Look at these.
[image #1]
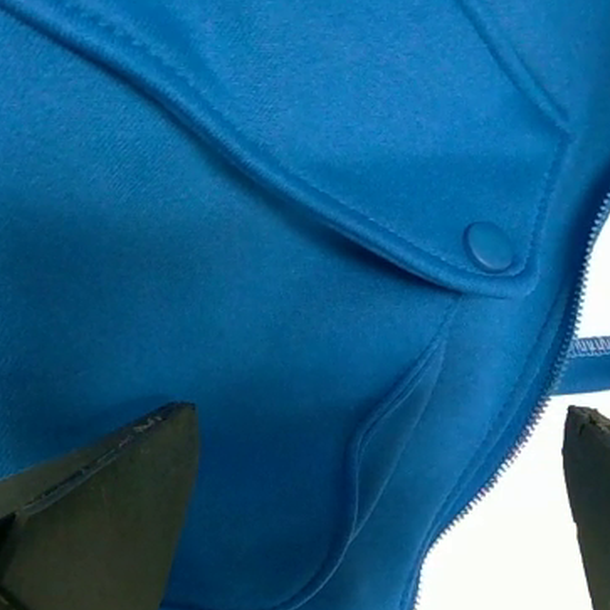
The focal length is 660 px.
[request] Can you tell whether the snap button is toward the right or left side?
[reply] Right.
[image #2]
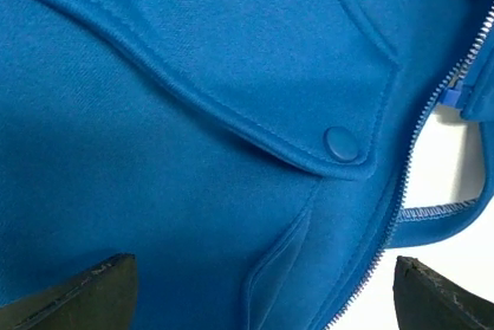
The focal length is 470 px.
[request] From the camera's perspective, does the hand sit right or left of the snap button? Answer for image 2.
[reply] Left.
